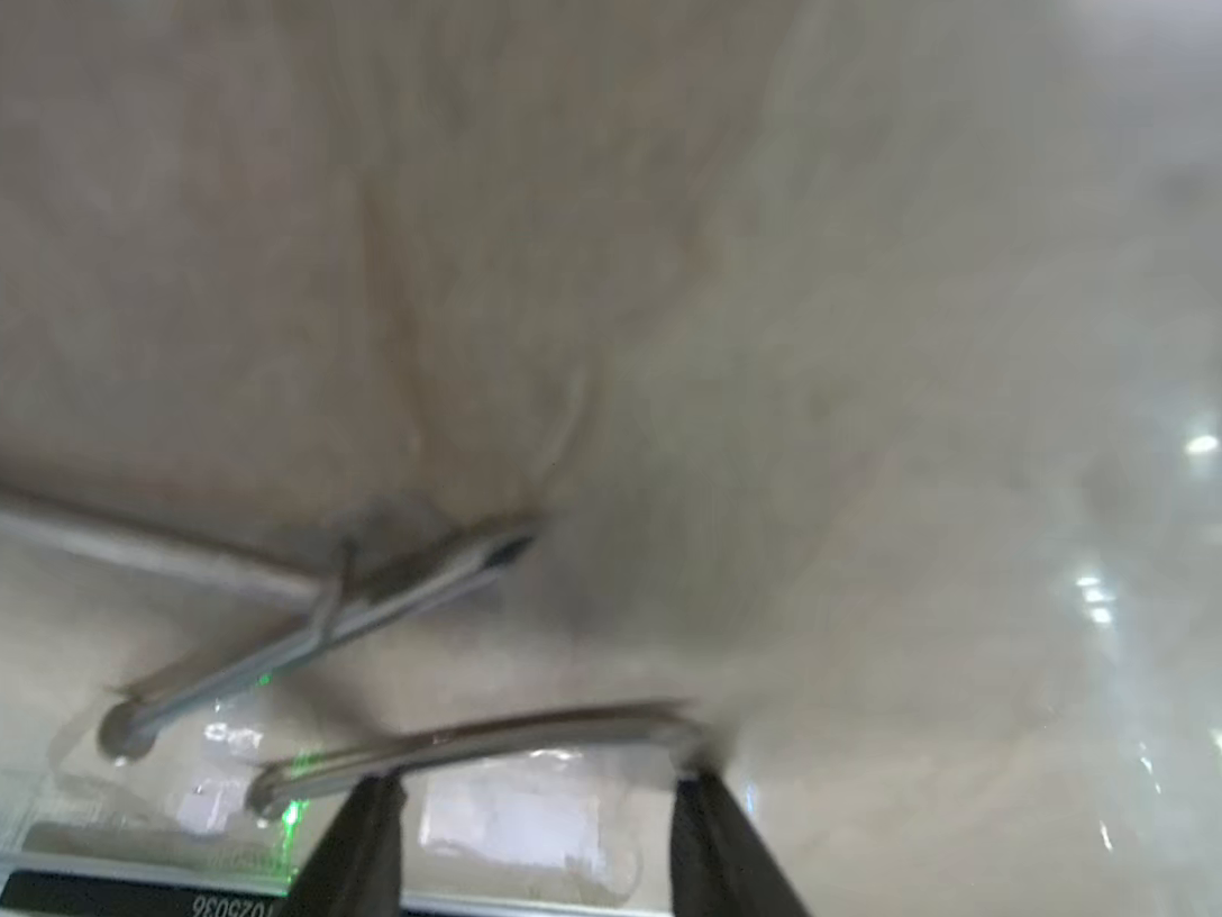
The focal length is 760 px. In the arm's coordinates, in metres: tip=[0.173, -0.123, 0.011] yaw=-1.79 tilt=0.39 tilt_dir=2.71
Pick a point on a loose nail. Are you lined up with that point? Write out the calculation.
Loose nail: pixel (468, 744)
Where the gripper would land: (558, 783)
Offset right in the picture ≈ -0.010 m
Offset up in the picture ≈ 0.014 m
Picture right, in the arm's axes = (cos(yaw), sin(yaw)) = (cos(-1.79), sin(-1.79)) = (-0.217, -0.976)
Picture up, in the arm's axes = (-sin(yaw), cos(yaw)) = (0.976, -0.217)
Move = offset right · picture right + offset up · picture up = -0.010 · (-0.217, -0.976) + 0.014 · (0.976, -0.217) = (0.016, 0.007) m
New position = tip + move = (0.173, -0.123) + (0.016, 0.007) = (0.189, -0.116) m
Distance to move = √(0.016² + 0.007²) = 0.017 m
Lined up (within 0.02 m)? 0.017 < 0.02, so yes
